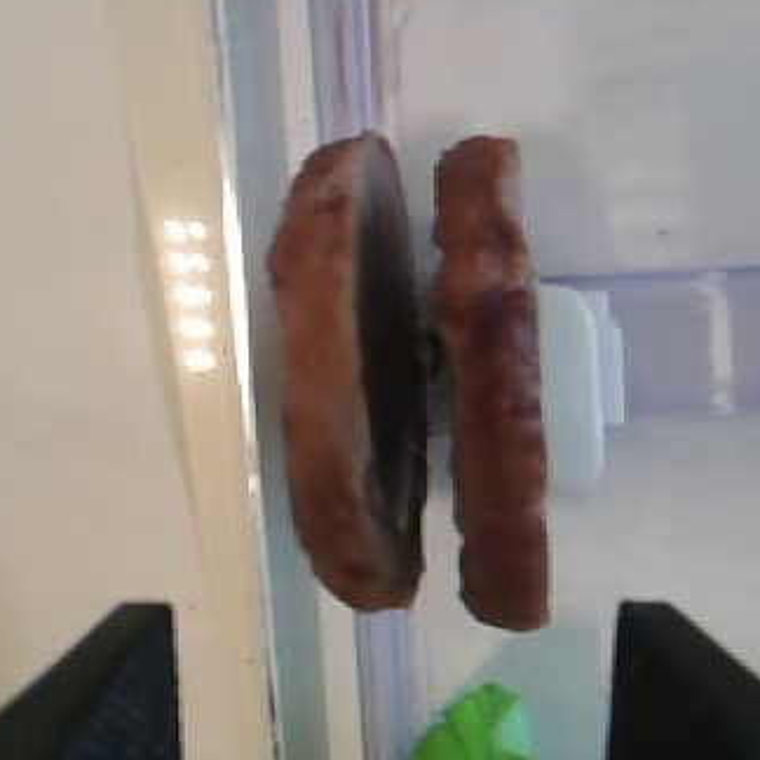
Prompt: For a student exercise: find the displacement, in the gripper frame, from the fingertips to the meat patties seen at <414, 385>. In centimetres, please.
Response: Right 0 centimeters / up 0 centimeters / forward 9 centimeters

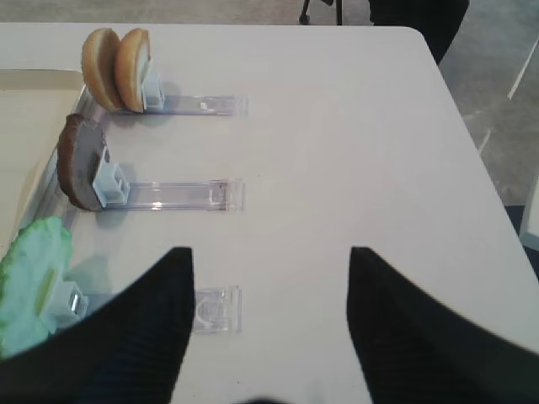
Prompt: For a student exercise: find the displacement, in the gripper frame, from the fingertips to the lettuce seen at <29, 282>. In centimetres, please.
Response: Left 16 centimeters / down 10 centimeters / forward 14 centimeters

